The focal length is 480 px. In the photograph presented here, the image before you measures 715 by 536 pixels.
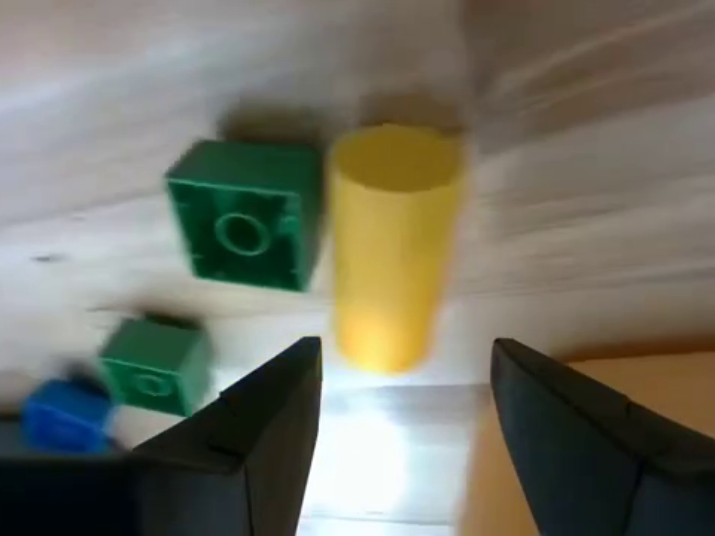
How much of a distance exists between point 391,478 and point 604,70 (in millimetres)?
208

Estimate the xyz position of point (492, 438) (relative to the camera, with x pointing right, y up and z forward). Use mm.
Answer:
(44, -56, 156)

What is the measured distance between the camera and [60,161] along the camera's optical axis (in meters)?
0.15

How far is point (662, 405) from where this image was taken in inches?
4.98

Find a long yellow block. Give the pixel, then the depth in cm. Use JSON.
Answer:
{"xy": [389, 240], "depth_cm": 10.7}

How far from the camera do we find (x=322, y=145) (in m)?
0.13

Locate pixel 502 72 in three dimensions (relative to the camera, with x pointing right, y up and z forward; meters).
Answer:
(0.032, 0.043, 0.106)

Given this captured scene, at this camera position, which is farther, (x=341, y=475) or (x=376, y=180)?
(x=341, y=475)

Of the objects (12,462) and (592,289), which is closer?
(12,462)

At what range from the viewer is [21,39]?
124 mm

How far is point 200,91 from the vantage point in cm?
12.4

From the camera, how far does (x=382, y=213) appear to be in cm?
10.3

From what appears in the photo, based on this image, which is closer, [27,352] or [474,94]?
[474,94]

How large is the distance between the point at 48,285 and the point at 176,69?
4.71 inches

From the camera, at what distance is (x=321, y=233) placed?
0.441 feet

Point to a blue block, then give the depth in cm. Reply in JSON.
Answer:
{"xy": [66, 413], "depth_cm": 21.4}

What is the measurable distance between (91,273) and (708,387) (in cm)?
20.3

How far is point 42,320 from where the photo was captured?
0.21 m
